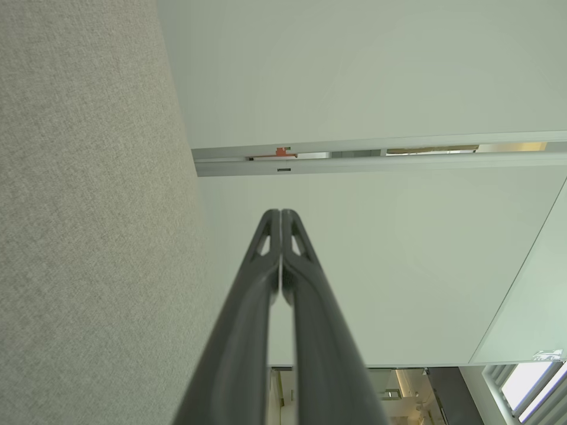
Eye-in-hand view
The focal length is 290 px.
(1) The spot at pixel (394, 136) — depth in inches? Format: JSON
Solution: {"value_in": 28.3}
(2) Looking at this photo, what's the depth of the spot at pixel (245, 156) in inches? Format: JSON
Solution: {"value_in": 29.7}
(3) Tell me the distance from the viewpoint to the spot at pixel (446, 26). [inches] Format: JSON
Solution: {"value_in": 23.2}
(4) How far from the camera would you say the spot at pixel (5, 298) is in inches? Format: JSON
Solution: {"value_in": 5.5}
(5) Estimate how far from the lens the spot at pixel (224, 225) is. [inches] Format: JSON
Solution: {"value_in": 33.7}
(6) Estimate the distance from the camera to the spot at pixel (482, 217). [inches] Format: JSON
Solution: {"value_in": 33.0}
